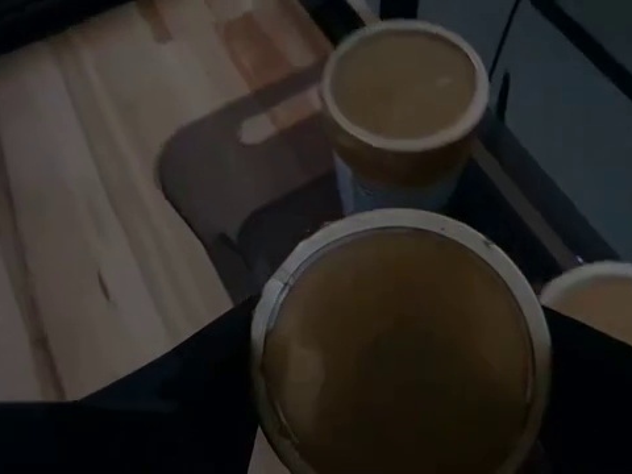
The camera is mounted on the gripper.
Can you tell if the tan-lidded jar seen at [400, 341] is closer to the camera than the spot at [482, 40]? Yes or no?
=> yes
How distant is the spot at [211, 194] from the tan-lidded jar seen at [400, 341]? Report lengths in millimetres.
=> 217
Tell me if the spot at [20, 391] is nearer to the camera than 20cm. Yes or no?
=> no
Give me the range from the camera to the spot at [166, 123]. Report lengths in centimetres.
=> 30.3
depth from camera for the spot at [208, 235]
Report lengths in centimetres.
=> 26.5
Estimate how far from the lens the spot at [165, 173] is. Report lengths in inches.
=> 11.3
